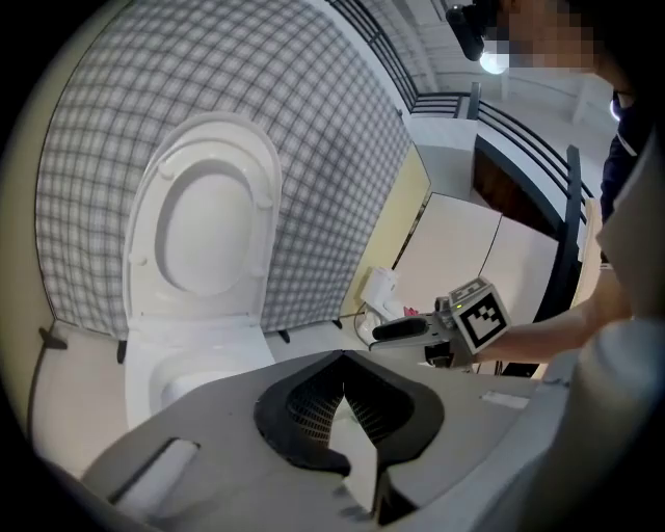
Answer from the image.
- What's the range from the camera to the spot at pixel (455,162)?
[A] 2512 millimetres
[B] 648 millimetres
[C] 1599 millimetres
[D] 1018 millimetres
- C
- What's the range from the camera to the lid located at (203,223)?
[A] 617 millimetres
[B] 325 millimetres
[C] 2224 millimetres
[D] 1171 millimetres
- B
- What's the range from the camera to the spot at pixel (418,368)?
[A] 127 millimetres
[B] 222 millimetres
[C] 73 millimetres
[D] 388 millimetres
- C
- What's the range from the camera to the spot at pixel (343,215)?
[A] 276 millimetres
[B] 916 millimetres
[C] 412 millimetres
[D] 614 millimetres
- B
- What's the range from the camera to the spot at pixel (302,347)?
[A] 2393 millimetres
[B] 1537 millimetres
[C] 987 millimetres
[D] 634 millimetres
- C
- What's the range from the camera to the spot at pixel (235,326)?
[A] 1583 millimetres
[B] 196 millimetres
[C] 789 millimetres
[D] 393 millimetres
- D
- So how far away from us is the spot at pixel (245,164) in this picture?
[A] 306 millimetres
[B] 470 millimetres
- A
